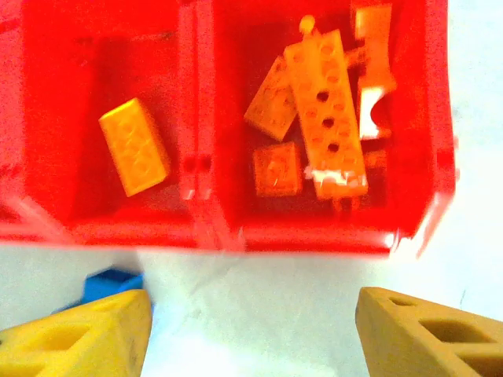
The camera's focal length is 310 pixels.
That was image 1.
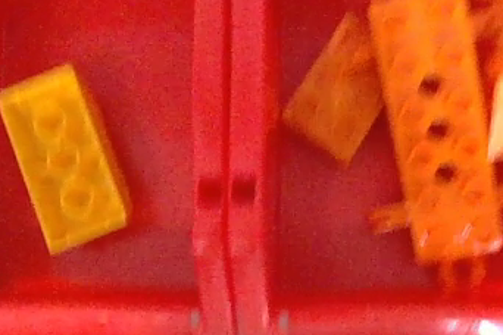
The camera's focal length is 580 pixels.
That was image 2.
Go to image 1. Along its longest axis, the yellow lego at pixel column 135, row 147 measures 67 millimetres.
